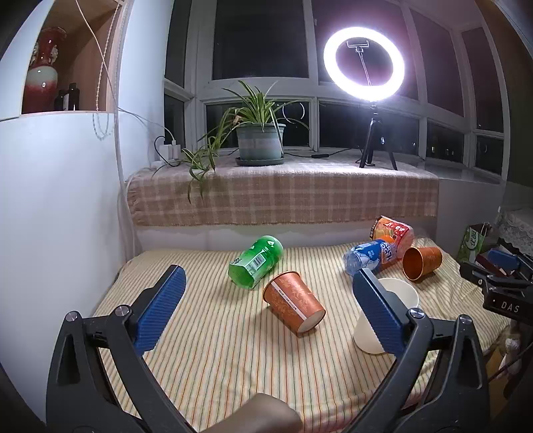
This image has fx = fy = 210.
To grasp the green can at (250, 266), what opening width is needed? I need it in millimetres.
~58 mm
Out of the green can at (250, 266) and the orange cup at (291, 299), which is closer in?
the orange cup
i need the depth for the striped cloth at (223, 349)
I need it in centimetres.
~24.3 cm
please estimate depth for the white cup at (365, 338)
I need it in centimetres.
~21.9 cm
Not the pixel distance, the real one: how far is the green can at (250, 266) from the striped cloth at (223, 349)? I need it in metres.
~0.156 m
